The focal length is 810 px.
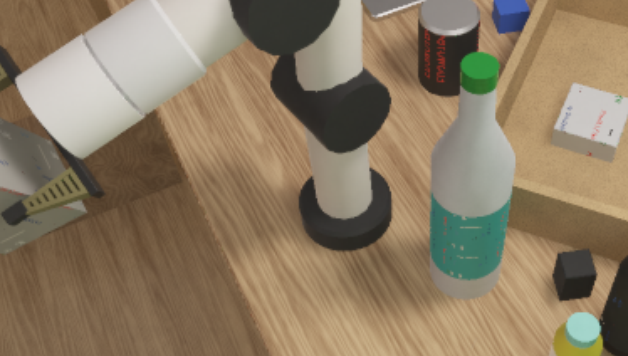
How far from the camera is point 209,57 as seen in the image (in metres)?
0.587

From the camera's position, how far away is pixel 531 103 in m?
0.994

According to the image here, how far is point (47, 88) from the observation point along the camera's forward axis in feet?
1.851

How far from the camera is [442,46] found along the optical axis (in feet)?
3.112

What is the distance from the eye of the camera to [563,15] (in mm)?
1085

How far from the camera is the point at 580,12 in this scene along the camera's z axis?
1079 mm

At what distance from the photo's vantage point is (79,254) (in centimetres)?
197.4

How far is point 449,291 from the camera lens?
32.93 inches

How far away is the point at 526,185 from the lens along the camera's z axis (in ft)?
2.718
